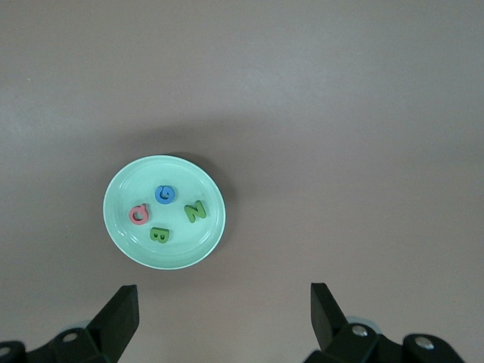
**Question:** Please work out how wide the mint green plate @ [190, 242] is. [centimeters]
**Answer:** About 19.5 cm across.

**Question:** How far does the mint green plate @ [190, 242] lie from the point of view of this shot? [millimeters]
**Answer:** Maybe 507 mm.

